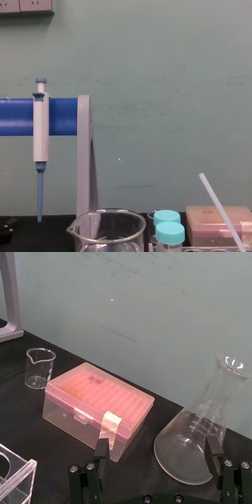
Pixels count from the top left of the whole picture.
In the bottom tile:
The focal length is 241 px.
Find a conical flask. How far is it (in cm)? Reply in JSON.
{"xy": [157, 452], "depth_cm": 30.2}
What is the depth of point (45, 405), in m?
0.292
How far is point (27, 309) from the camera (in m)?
0.793
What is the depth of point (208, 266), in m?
0.575
